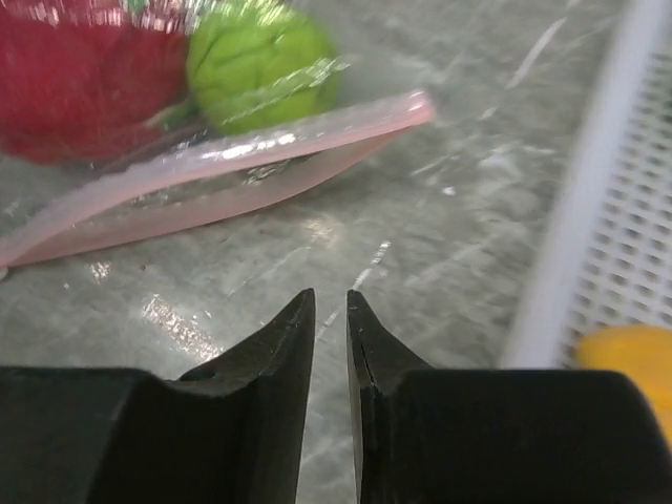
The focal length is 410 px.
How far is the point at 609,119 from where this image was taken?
9.79 inches

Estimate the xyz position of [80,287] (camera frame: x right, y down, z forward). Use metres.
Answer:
(-0.143, 0.020, 0.222)

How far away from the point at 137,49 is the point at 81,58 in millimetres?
22

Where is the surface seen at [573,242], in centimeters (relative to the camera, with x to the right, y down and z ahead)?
(13.2, -0.5, 23.6)

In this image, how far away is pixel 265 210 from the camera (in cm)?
23.2

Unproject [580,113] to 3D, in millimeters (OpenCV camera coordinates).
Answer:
(144, -83, 249)

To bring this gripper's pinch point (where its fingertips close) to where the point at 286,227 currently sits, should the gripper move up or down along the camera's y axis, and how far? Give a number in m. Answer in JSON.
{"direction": "up", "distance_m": 0.031}

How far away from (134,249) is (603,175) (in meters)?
0.27

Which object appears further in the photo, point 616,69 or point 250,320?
point 616,69

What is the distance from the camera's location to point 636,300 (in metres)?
0.23

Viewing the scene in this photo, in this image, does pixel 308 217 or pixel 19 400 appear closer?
pixel 19 400

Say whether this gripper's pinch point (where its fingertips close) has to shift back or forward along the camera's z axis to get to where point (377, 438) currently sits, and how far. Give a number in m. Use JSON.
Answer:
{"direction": "back", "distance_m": 0.098}

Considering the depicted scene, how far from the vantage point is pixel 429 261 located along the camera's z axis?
231mm

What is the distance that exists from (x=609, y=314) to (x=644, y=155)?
0.326 feet

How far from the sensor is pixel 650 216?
0.787 feet

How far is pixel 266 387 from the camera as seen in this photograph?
6.6 cm

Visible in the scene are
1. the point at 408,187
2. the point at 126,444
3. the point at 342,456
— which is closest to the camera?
the point at 126,444

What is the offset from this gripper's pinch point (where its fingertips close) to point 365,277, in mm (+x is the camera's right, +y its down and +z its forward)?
(17, -3, 79)

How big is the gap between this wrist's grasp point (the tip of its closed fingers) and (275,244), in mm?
89

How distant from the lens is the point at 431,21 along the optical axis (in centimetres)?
25.5

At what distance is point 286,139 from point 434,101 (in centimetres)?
11.2

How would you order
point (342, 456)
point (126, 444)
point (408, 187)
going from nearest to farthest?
point (126, 444) < point (342, 456) < point (408, 187)

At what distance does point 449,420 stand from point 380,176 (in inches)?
8.41

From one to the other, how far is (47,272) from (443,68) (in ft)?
0.84

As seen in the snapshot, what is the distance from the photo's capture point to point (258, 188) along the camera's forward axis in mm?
222

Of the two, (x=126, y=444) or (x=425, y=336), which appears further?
(x=425, y=336)

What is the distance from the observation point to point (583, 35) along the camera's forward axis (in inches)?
10.13
